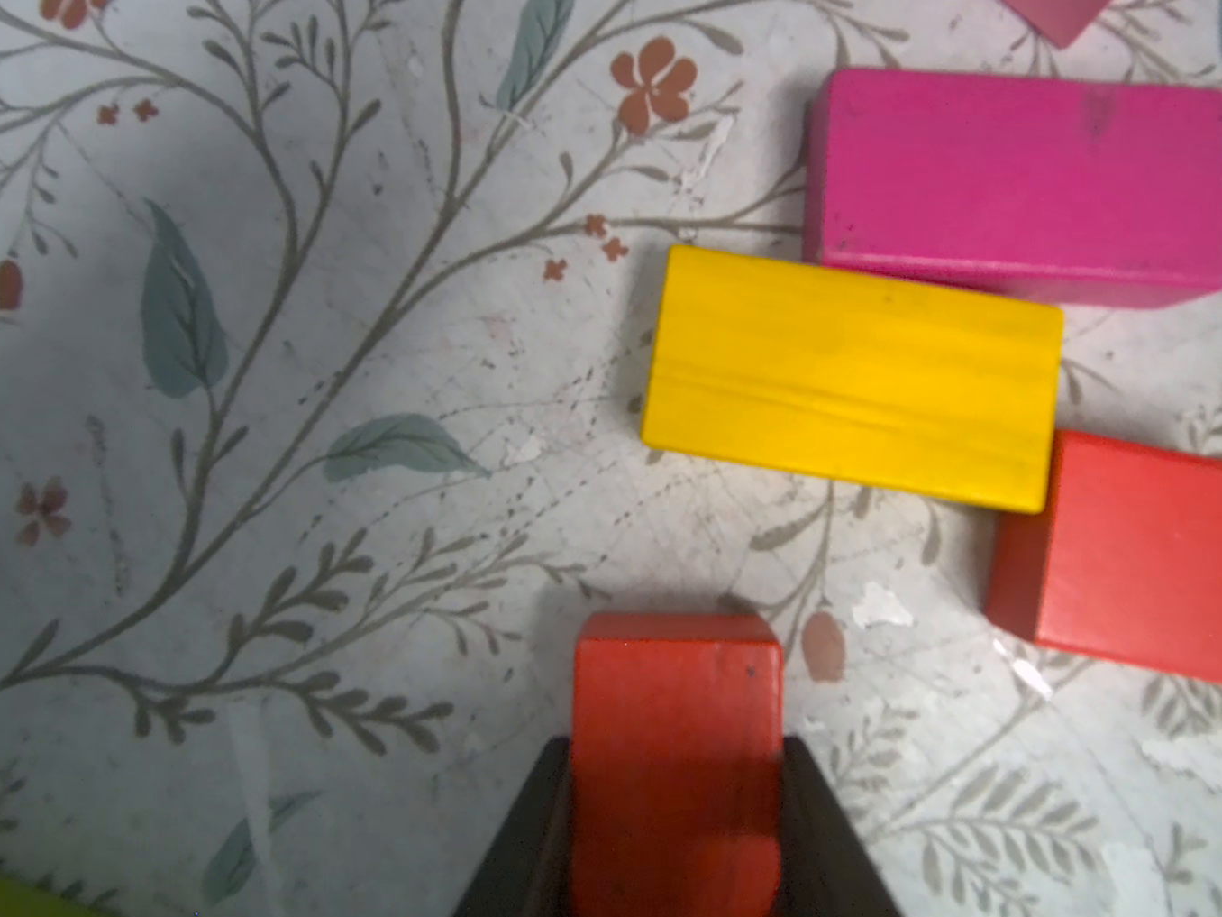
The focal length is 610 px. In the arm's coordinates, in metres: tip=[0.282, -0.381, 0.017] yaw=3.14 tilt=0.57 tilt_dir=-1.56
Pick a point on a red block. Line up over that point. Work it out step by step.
Red block: pixel (673, 683)
Going straight down, the gripper lands at: (668, 767)
Error right in the image ≈ 0.001 m
Error up in the image ≈ 0.016 m
Image right, in the arm's axes = (cos(yaw), sin(yaw)) = (cos(3.14), sin(3.14)) = (-1.000, 0.002)
Image up, in the arm's axes = (-sin(yaw), cos(yaw)) = (-0.002, -1.000)
Move = error right · image right + error up · image up = 0.001 · (-1.000, 0.002) + 0.016 · (-0.002, -1.000) = (-0.001, -0.016) m
Target = tip + move = (0.282, -0.381) + (-0.001, -0.016) = (0.281, -0.397) m
Length of the move = √((-0.001)² + (-0.016)²) = 0.016 m
Lined up before the move (within 0.02 m)? 0.016 < 0.02, so yes
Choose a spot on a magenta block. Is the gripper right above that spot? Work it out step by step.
Magenta block: pixel (1021, 184)
Going straight down, the gripper lands at: (668, 767)
Error right in the image ≈ 0.053 m
Error up in the image ≈ 0.082 m
Image right, in the arm's axes = (cos(yaw), sin(yaw)) = (cos(3.14), sin(3.14)) = (-1.000, 0.002)
Image up, in the arm's axes = (-sin(yaw), cos(yaw)) = (-0.002, -1.000)
Move = error right · image right + error up · image up = 0.053 · (-1.000, 0.002) + 0.082 · (-0.002, -1.000) = (-0.053, -0.082) m
Target = tip + move = (0.282, -0.381) + (-0.053, -0.082) = (0.229, -0.463) m
Length of the move = √((-0.053)² + (-0.082)²) = 0.098 m
Lined up (within 0.02 m)? 0.098 ≥ 0.02, so no
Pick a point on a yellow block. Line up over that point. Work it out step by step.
Yellow block: pixel (852, 375)
Going straight down, the gripper lands at: (668, 767)
Error right in the image ≈ 0.027 m
Error up in the image ≈ 0.056 m
Image right, in the arm's axes = (cos(yaw), sin(yaw)) = (cos(3.14), sin(3.14)) = (-1.000, 0.002)
Image up, in the arm's axes = (-sin(yaw), cos(yaw)) = (-0.002, -1.000)
Move = error right · image right + error up · image up = 0.027 · (-1.000, 0.002) + 0.056 · (-0.002, -1.000) = (-0.027, -0.056) m
Target = tip + move = (0.282, -0.381) + (-0.027, -0.056) = (0.255, -0.437) m
Length of the move = √((-0.027)² + (-0.056)²) = 0.062 m
Lined up before the move (within 0.02 m)? 0.062 ≥ 0.02, so no
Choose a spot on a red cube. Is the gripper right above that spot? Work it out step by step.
Red cube: pixel (1134, 558)
Going straight down, the gripper lands at: (668, 767)
Error right in the image ≈ 0.066 m
Error up in the image ≈ 0.031 m
Image right, in the arm's axes = (cos(yaw), sin(yaw)) = (cos(3.14), sin(3.14)) = (-1.000, 0.002)
Image up, in the arm's axes = (-sin(yaw), cos(yaw)) = (-0.002, -1.000)
Move = error right · image right + error up · image up = 0.066 · (-1.000, 0.002) + 0.031 · (-0.002, -1.000) = (-0.066, -0.031) m
Target = tip + move = (0.282, -0.381) + (-0.066, -0.031) = (0.216, -0.412) m
Length of the move = √((-0.066)² + (-0.031)²) = 0.073 m
Lined up (within 0.02 m)? 0.073 ≥ 0.02, so no
